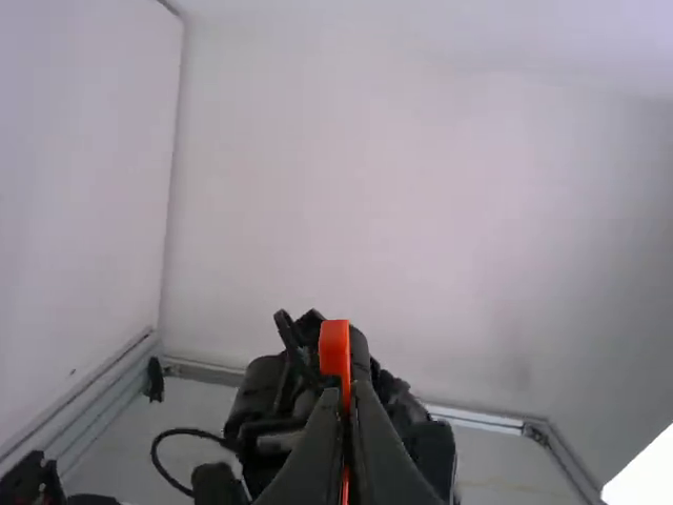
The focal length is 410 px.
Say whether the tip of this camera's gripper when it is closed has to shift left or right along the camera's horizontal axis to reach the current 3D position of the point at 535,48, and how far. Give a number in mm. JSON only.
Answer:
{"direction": "right", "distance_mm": 350}

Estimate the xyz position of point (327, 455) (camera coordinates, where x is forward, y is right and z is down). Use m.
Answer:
(0.063, -0.003, 0.031)

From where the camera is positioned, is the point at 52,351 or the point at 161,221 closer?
the point at 52,351

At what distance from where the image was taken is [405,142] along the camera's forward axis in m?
0.904

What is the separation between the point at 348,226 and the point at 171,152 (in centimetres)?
43.0

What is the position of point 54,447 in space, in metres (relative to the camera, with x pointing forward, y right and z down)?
(0.611, -0.438, 0.287)

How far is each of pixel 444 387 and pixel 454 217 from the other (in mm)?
418

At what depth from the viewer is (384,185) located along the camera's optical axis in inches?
36.30

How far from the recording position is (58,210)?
1.891 feet

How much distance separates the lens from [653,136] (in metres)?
0.892

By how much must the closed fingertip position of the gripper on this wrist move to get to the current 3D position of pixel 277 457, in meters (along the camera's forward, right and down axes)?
(0.147, -0.041, 0.084)

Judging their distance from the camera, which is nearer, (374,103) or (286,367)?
(286,367)

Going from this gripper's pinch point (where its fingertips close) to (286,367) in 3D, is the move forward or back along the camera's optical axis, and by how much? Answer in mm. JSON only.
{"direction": "forward", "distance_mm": 213}

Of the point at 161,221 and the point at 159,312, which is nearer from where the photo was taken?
the point at 161,221

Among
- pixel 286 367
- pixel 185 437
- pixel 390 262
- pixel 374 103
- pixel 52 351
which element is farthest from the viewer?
pixel 390 262

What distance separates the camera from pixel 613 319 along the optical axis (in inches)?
37.90

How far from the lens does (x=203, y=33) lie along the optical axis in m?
0.872

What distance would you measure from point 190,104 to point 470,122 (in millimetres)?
616

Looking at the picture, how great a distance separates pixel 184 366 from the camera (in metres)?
0.977

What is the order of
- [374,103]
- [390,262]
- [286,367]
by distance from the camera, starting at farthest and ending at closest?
[390,262]
[374,103]
[286,367]

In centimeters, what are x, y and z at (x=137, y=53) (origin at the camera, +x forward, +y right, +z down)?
(70.8, -36.3, -35.4)

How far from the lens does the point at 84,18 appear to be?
56.6 centimetres

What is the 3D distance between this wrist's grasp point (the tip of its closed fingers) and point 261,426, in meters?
0.161

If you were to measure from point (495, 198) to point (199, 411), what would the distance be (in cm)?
80.5

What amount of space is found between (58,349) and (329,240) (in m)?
0.548

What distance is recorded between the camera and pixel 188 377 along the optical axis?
98.0 centimetres

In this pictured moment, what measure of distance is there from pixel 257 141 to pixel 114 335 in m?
0.495
